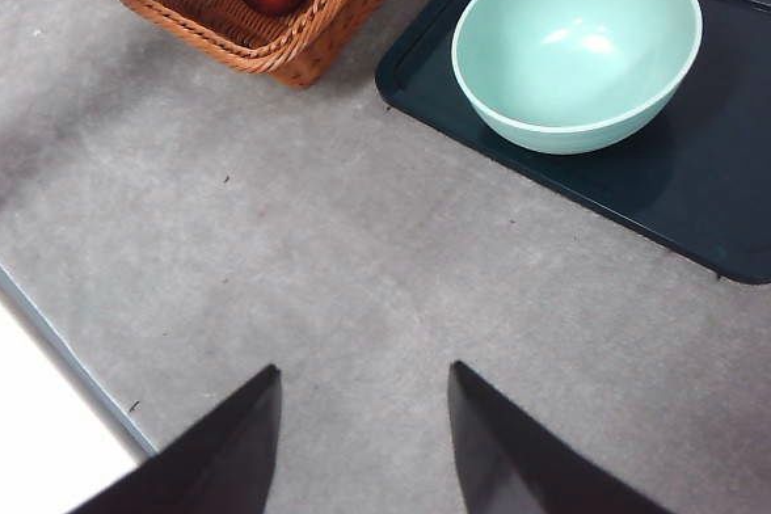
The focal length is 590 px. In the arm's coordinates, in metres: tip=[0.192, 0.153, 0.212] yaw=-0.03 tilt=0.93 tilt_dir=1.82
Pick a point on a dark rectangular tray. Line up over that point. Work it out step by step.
Dark rectangular tray: at (687, 182)
Where the gripper would land: (498, 491)
Error right in the image ≈ 0.114 m
Error up in the image ≈ 0.144 m
Image right, in the arm's axes = (cos(yaw), sin(yaw)) = (cos(-0.03), sin(-0.03)) = (1.000, -0.030)
Image up, in the arm's axes = (-sin(yaw), cos(yaw)) = (0.030, 1.000)
Move = error right × image right + error up × image up = 0.114 × (1.000, -0.030) + 0.144 × (0.030, 1.000) = (0.118, 0.141) m
Target = tip + move = (0.192, 0.153) + (0.118, 0.141) = (0.310, 0.294) m
Length of the move = √(0.118² + 0.141²) = 0.184 m
Lined up already (within 0.02 m)? 0.184 ≥ 0.02, so no
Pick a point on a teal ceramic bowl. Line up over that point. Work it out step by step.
Teal ceramic bowl: at (574, 46)
Where the gripper would land: (498, 491)
Error right in the image ≈ 0.075 m
Error up in the image ≈ 0.245 m
Image right, in the arm's axes = (cos(yaw), sin(yaw)) = (cos(-0.03), sin(-0.03)) = (1.000, -0.030)
Image up, in the arm's axes = (-sin(yaw), cos(yaw)) = (0.030, 1.000)
Move = error right × image right + error up × image up = 0.075 × (1.000, -0.030) + 0.245 × (0.030, 1.000) = (0.082, 0.243) m
Target = tip + move = (0.192, 0.153) + (0.082, 0.243) = (0.274, 0.396) m
Length of the move = √(0.082² + 0.243²) = 0.256 m
Lined up already (within 0.02 m)? 0.256 ≥ 0.02, so no
